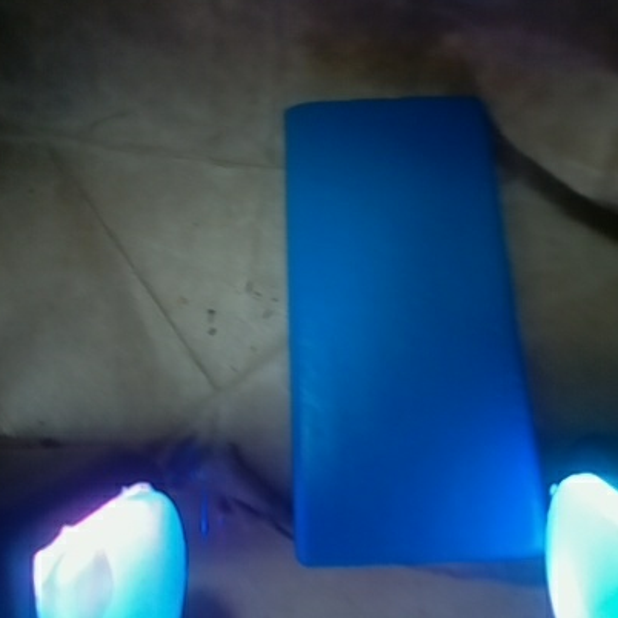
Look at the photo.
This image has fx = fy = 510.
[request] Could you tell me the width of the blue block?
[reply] 1.1 in
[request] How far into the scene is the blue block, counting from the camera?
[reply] 2.5 in
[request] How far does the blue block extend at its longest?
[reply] 2.4 in
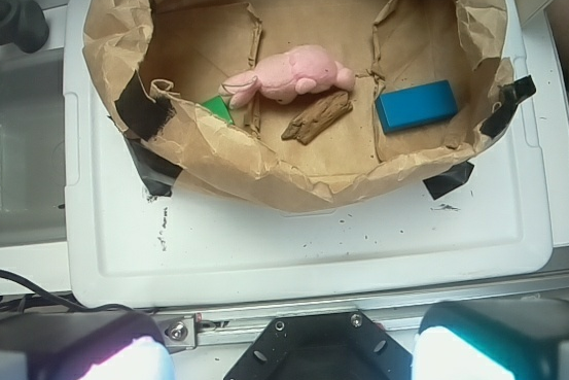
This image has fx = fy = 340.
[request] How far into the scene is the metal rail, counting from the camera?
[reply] 10.6 in
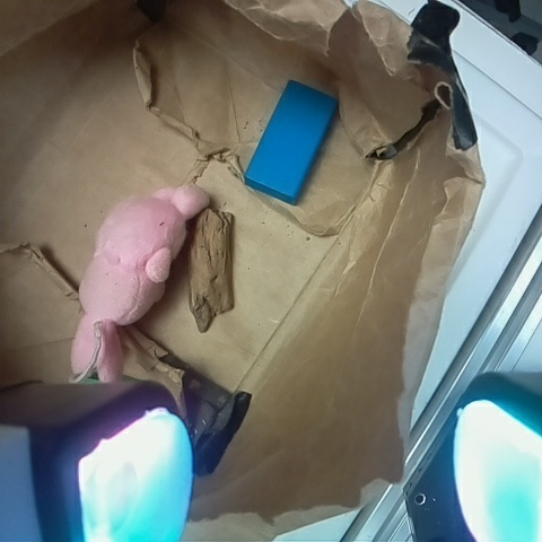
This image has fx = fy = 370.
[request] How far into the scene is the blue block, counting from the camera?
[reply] 7.7 in
